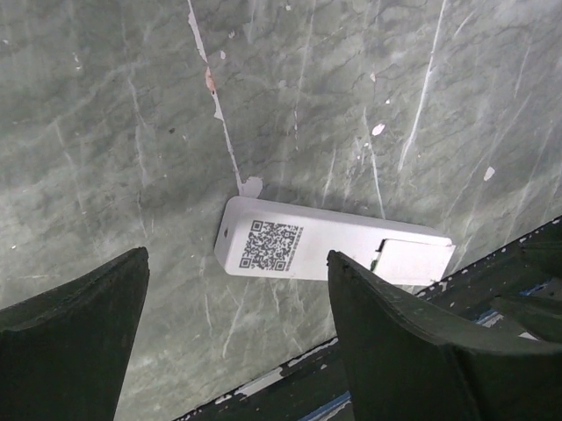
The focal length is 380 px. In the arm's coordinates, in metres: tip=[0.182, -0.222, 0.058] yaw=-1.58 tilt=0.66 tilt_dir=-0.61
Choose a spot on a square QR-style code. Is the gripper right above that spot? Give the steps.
Square QR-style code: at (272, 243)
Spot straight below the gripper: (202, 217)
Gap right in the image ≈ 0.029 m
Gap up in the image ≈ -0.011 m
Image right, in the arm's axes = (cos(yaw), sin(yaw)) = (cos(-1.58), sin(-1.58)) = (-0.009, -1.000)
Image up, in the arm's axes = (-sin(yaw), cos(yaw)) = (1.000, -0.009)
Move = gap right × image right + gap up × image up = 0.029 × (-0.009, -1.000) + (-0.011) × (1.000, -0.009) = (-0.011, -0.029) m
New position = tip + move = (0.182, -0.222) + (-0.011, -0.029) = (0.171, -0.251) m
Length of the move = √((-0.011)² + (-0.029)²) = 0.031 m
Lined up (within 0.02 m)? 0.031 ≥ 0.02, so no
